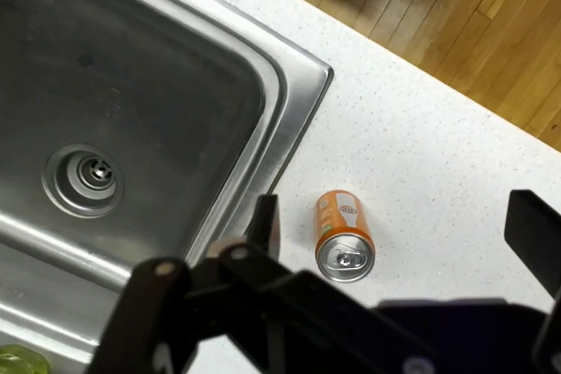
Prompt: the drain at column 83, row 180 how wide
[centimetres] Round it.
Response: The drain at column 83, row 180: about 11 cm.

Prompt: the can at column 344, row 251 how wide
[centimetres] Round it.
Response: The can at column 344, row 251: about 5 cm.

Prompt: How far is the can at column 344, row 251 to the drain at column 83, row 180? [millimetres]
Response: It comes to 414 mm.

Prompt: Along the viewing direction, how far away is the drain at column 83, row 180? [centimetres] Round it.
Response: Roughly 61 cm.

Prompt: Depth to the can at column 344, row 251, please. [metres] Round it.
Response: Roughly 0.41 m.

